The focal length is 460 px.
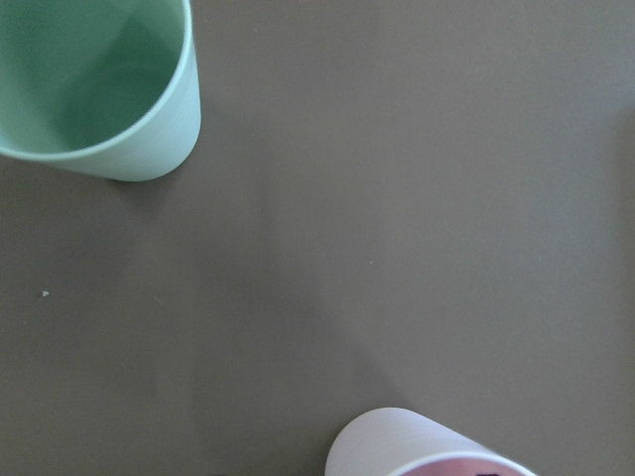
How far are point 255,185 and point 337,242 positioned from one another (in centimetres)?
4.6

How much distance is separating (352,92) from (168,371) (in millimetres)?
153

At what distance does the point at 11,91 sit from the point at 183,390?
13.4cm

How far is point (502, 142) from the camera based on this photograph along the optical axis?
0.226 metres

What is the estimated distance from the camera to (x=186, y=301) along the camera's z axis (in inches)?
8.08

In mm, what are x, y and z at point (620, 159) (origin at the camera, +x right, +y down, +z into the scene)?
(153, -41, 232)

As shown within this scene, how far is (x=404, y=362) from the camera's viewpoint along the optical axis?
21.3 cm

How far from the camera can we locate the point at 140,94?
0.685ft

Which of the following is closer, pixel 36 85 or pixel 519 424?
pixel 36 85

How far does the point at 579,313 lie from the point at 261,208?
0.162 meters

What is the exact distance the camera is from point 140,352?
0.202 meters

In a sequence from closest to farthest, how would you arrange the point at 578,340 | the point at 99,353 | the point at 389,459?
the point at 389,459, the point at 99,353, the point at 578,340

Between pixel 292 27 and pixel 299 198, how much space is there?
8.2 centimetres

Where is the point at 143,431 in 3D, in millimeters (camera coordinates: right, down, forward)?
(-75, 83, 199)

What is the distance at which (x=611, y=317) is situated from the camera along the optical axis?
0.739 feet

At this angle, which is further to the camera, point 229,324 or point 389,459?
point 229,324

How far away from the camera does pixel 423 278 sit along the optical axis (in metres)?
0.217

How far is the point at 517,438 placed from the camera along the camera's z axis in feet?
0.709

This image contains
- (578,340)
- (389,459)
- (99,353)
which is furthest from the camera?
(578,340)

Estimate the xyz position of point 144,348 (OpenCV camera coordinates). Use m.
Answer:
(-0.076, 0.047, 0.202)

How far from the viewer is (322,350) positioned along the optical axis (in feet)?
0.688

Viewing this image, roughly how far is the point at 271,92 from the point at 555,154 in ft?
0.467
